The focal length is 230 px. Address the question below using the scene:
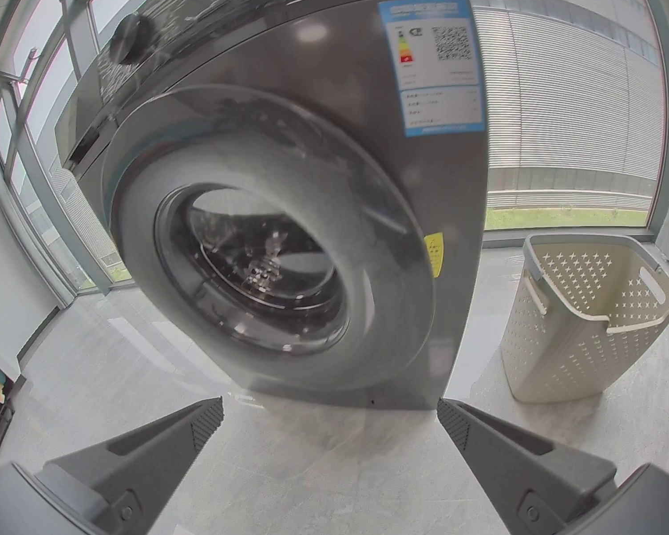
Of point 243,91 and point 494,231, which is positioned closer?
point 243,91

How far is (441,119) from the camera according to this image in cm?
15.9

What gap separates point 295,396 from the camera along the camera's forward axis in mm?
590

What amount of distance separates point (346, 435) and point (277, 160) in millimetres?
611

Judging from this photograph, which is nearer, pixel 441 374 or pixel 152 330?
pixel 441 374

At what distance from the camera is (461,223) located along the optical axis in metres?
0.209

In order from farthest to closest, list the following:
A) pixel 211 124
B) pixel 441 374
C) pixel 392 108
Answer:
1. pixel 441 374
2. pixel 211 124
3. pixel 392 108

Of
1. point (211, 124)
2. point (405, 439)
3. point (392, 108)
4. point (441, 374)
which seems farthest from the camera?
point (405, 439)

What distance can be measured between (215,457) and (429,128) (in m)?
0.836

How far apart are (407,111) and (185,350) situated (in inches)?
44.28

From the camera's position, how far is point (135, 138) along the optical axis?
20.2 centimetres

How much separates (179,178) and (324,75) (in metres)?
0.202

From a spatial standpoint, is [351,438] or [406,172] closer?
[406,172]

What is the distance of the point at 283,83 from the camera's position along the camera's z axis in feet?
0.529

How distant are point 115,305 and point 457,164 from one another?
241.2 cm

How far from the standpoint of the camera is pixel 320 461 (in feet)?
1.490

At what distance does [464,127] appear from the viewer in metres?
0.158

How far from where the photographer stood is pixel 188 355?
0.842 m

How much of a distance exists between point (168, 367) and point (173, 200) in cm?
91.7

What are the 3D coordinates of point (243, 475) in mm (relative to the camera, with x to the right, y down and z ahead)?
(-235, 543, 437)

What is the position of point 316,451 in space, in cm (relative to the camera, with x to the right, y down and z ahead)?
(-4.1, 46.2, 47.6)

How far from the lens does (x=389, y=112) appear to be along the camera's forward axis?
0.164 m

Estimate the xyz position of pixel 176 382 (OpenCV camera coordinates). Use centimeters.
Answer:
(-63.0, 45.0, 73.4)
